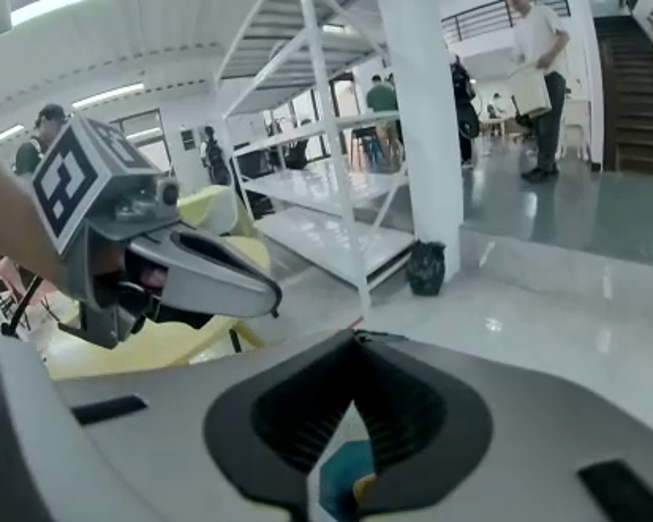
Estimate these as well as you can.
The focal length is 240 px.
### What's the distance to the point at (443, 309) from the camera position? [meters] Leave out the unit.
1.22

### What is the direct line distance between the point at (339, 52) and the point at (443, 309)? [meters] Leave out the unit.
1.62

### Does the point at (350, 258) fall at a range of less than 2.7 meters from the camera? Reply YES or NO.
YES

